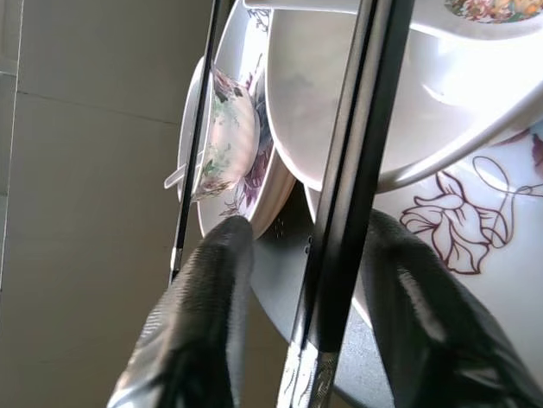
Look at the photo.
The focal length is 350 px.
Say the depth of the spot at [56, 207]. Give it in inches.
19.0 in
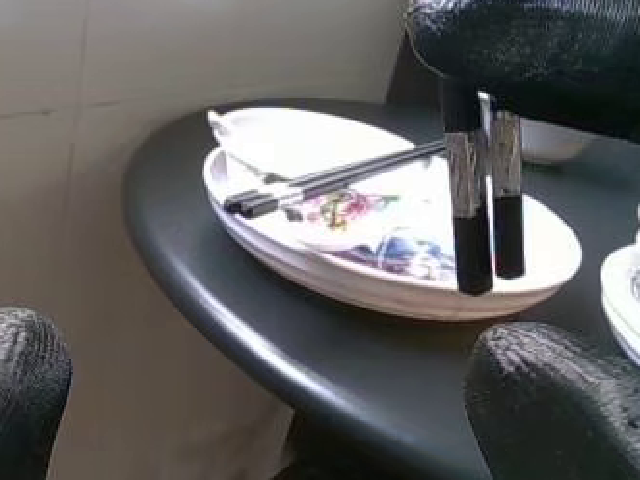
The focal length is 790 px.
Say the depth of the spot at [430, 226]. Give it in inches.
20.4 in
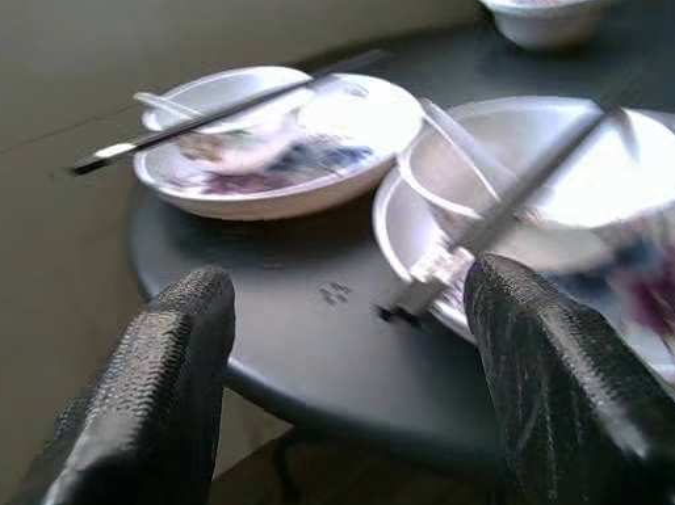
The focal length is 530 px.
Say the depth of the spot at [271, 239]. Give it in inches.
13.7 in
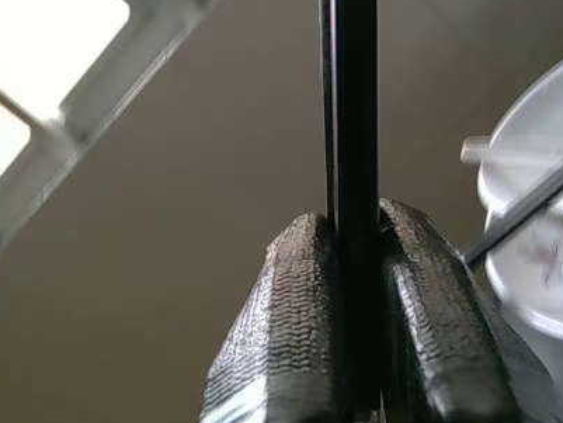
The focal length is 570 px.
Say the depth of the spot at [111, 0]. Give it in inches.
22.3 in
